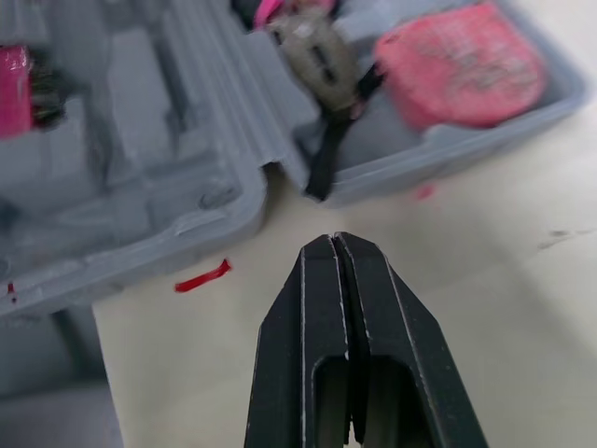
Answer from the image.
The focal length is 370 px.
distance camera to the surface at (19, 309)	10.0 centimetres
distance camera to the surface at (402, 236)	12.6 centimetres
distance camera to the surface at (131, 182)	12.9 centimetres
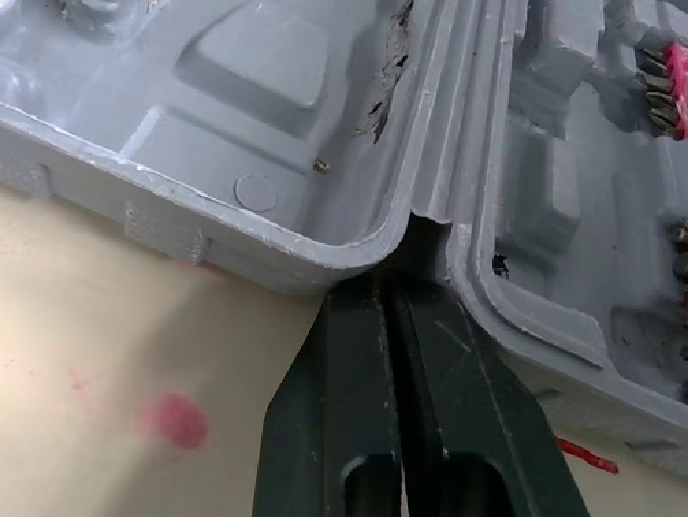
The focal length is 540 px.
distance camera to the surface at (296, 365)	7.7 centimetres
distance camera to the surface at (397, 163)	9.0 centimetres
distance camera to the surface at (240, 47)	10.4 centimetres
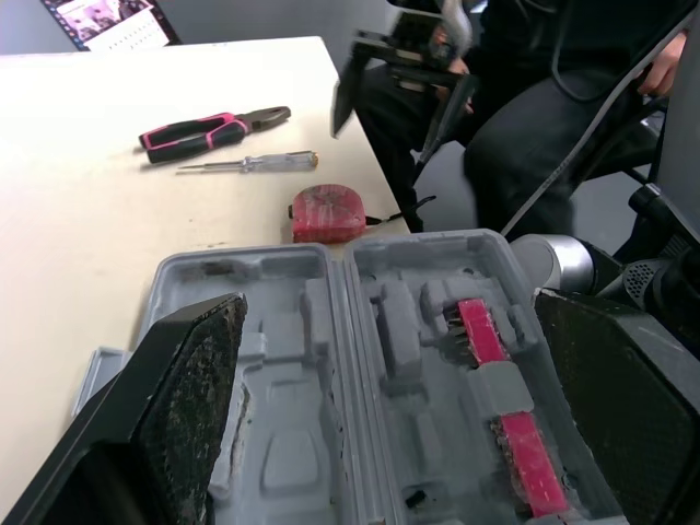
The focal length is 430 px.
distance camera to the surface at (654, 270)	33.2 centimetres
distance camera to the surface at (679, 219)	26.8 centimetres
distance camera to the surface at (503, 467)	20.5 centimetres
